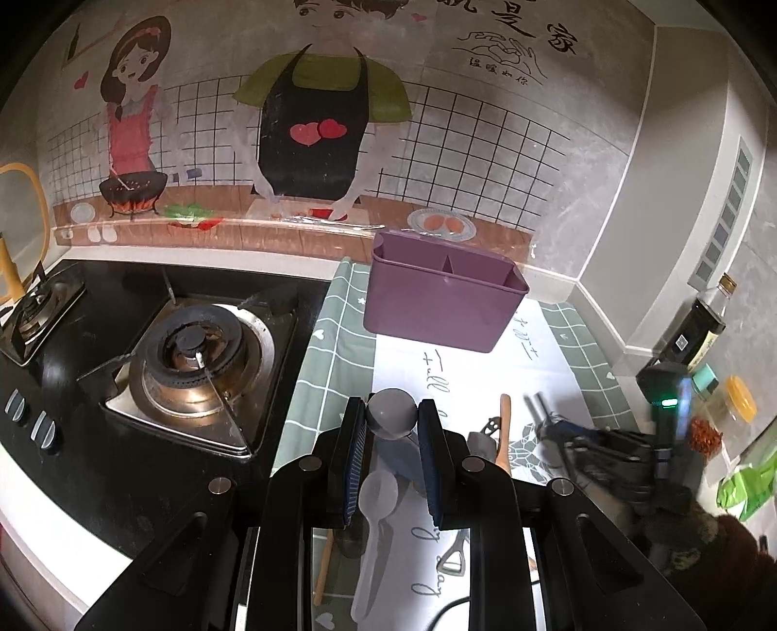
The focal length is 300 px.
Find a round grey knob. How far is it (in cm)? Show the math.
Position in the image: (392, 410)
Edges: (391, 388), (391, 440)
Apparent size = 440 - 388 = 52 px
Actual size ~ 2.2 cm
Depth = focal length * actual size / apparent size = 300 * 2.2 / 52 = 12.7 cm
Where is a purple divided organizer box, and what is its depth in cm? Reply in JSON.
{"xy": [432, 290], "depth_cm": 33.2}
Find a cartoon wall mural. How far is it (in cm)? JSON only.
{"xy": [319, 95], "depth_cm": 32.7}
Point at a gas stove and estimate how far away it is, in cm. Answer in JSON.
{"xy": [144, 382], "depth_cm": 24.3}
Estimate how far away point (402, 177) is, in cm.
41.8
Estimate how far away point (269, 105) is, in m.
0.328
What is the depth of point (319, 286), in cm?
42.0
